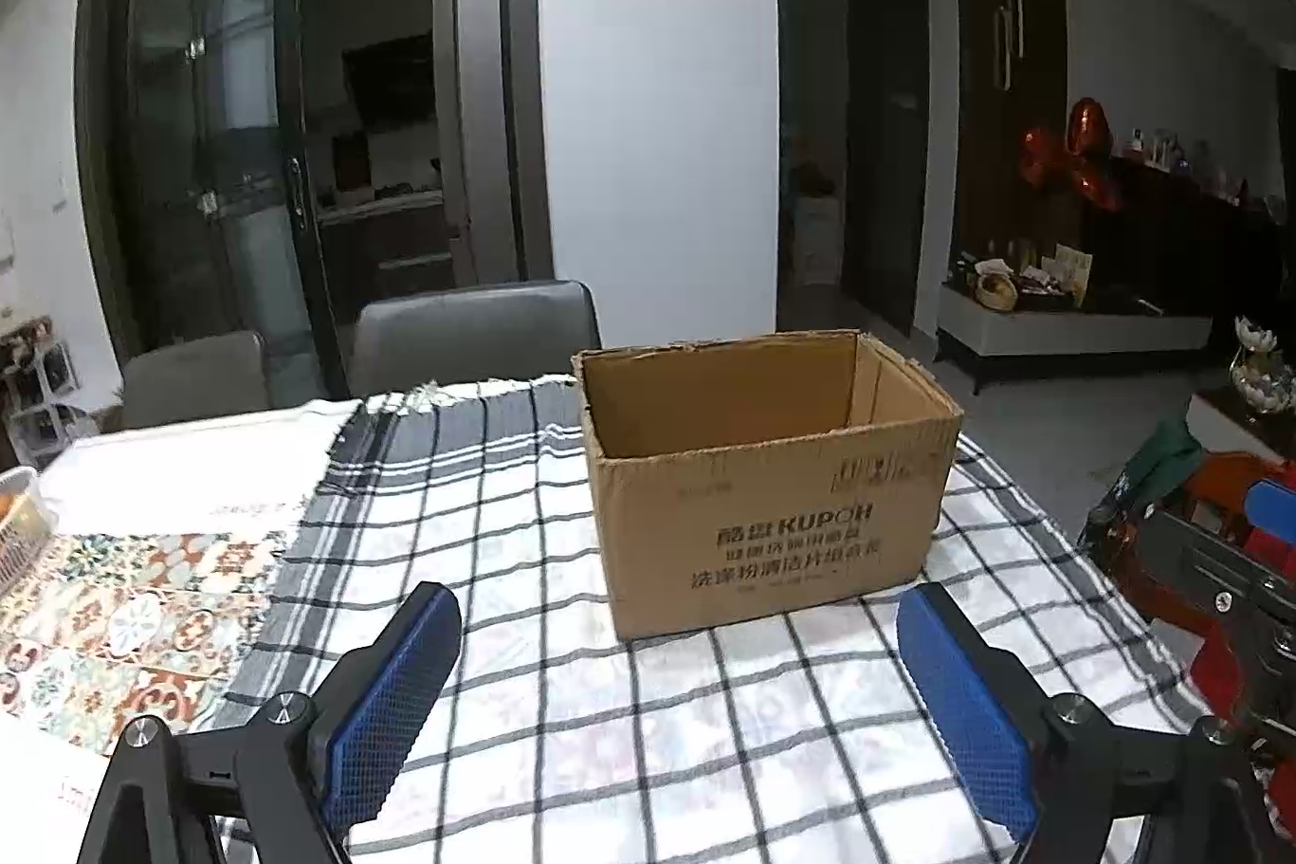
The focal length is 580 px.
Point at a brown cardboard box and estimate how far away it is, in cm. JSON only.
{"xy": [767, 474], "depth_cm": 32.4}
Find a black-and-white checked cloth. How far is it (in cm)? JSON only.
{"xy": [724, 818], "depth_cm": 26.4}
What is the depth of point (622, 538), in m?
0.326
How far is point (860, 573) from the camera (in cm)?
39.1
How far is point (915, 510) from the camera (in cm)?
37.0
